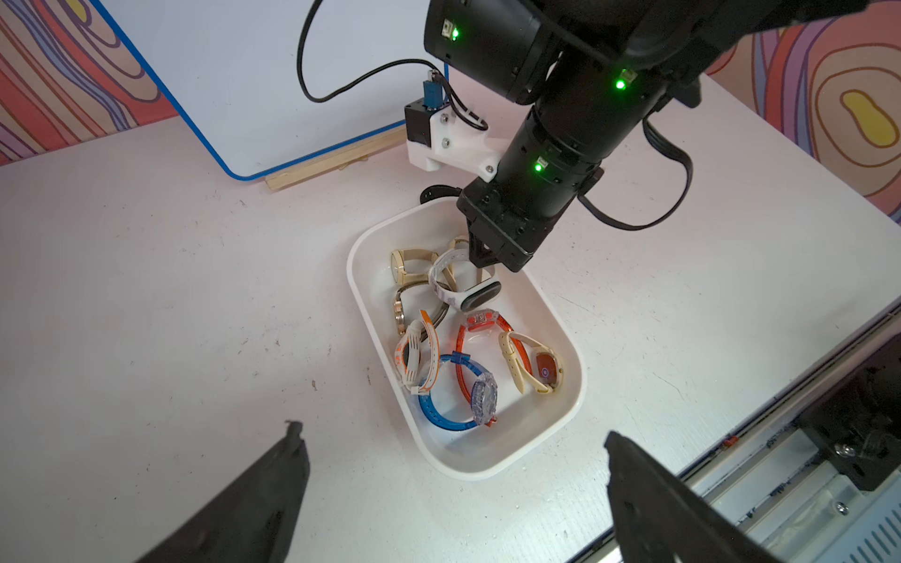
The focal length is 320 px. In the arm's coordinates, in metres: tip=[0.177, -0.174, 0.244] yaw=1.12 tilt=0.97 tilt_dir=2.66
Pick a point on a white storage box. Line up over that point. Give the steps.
White storage box: pixel (470, 454)
Going straight down, the gripper lands at: (443, 459)
Gap right in the image ≈ 0.027 m
Gap up in the image ≈ 0.004 m
Image right, in the arm's axes = (cos(yaw), sin(yaw)) = (cos(1.12), sin(1.12)) = (0.436, 0.900)
Image up, in the arm's axes = (-sin(yaw), cos(yaw)) = (-0.900, 0.436)
Move = gap right · image right + gap up · image up = 0.027 · (0.436, 0.900) + 0.004 · (-0.900, 0.436) = (0.008, 0.026) m
New position = tip + move = (0.177, -0.174) + (0.008, 0.026) = (0.185, -0.148) m
Distance to move = √(0.008² + 0.026²) = 0.027 m
Lined up already (within 0.02 m)? 0.027 ≥ 0.02, so no
